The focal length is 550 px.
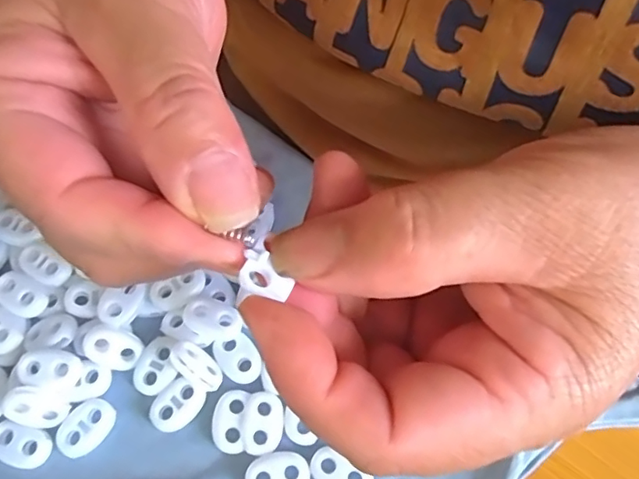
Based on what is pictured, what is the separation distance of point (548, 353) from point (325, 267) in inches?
1.90

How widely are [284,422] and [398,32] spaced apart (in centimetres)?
13.9

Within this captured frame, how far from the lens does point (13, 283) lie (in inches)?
8.44

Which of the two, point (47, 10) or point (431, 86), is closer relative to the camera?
point (47, 10)

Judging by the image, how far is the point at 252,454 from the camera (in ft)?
0.630

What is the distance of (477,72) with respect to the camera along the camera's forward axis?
0.584 ft

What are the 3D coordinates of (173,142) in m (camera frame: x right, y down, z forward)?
(-0.031, -0.020, 0.119)

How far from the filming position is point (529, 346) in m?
0.111

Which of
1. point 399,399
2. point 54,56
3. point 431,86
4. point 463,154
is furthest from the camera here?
point 463,154

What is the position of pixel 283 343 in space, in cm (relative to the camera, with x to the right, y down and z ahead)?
(-0.7, 2.1, 10.9)

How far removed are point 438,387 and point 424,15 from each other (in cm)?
12.1

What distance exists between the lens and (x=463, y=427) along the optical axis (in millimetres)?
104

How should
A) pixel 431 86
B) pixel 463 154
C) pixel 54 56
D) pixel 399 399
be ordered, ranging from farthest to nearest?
1. pixel 463 154
2. pixel 431 86
3. pixel 54 56
4. pixel 399 399

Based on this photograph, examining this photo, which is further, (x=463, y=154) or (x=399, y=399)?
(x=463, y=154)

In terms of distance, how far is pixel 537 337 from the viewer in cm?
11.1

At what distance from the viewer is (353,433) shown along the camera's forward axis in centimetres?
10.5

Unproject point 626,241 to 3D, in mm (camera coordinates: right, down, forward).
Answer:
(62, 1, 113)

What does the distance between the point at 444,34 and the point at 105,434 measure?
0.592 feet

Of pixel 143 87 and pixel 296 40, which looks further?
pixel 296 40

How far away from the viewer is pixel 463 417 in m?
0.105

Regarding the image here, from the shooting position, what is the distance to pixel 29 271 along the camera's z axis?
8.53 inches

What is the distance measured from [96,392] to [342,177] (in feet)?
0.442
